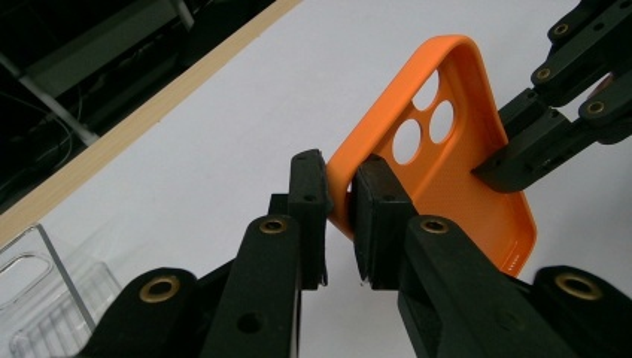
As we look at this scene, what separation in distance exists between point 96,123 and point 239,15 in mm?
1084

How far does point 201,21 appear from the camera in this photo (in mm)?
1073

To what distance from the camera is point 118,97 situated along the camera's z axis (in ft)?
5.659

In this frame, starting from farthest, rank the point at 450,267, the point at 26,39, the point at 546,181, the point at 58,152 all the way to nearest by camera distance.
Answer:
1. the point at 58,152
2. the point at 26,39
3. the point at 546,181
4. the point at 450,267

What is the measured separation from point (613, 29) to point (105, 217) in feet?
1.380

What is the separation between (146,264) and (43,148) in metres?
1.726

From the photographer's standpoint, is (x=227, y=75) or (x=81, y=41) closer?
(x=227, y=75)

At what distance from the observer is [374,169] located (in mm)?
95

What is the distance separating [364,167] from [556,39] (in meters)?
0.118

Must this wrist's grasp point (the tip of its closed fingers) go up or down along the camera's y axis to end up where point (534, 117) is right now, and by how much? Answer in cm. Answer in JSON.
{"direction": "up", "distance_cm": 2.9}

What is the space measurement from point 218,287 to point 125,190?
0.351 meters

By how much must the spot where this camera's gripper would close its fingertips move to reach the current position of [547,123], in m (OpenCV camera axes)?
(0.082, -0.024, 0.015)

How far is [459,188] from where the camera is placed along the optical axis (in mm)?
138

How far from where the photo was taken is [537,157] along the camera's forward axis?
132mm

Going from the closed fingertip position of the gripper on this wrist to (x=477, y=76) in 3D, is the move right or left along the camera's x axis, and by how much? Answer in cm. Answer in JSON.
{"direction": "right", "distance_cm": 4.1}

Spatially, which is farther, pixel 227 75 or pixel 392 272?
pixel 227 75

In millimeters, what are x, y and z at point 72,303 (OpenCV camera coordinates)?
(-220, 112, 290)

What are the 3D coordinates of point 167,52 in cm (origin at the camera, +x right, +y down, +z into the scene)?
(-87.8, -75.1, 190.8)

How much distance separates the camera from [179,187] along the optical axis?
35.0 centimetres

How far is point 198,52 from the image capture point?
3.134ft

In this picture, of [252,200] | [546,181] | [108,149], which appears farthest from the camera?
[108,149]

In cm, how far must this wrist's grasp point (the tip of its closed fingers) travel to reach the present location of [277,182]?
21.7

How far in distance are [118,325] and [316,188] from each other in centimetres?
5.3

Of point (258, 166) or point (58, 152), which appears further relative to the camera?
point (58, 152)

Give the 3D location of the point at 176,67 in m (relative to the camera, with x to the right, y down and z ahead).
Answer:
(-0.424, -0.340, 0.981)

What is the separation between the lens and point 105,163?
430 mm

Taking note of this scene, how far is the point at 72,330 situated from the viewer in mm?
275
